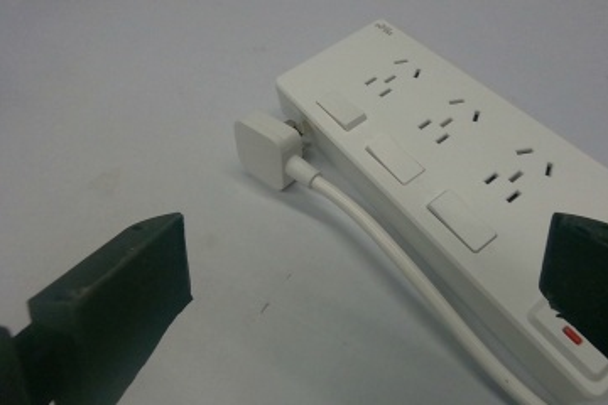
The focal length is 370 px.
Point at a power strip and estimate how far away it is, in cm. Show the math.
Location: (465, 172)
Edges: (422, 254), (550, 132)
Span in pixels = √((550 - 422)² + (254 - 132)²) = 177 px
Real span ≈ 8.8 cm
Distance from the camera = focal length · real span / span in pixels = 370 · 8.8 / 177 = 18.4 cm
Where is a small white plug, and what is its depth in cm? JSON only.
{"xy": [267, 140], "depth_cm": 18.6}
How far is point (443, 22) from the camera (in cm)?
26.9
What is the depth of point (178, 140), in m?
0.24
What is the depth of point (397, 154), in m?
0.18
